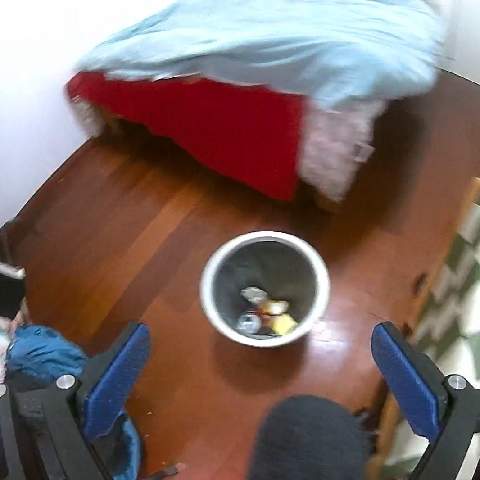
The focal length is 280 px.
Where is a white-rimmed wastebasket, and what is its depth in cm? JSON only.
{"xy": [265, 288], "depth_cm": 71.4}
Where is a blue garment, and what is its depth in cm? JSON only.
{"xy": [41, 353], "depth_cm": 51.4}
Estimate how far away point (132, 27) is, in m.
1.015
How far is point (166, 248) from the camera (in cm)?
92.2
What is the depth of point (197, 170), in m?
1.116
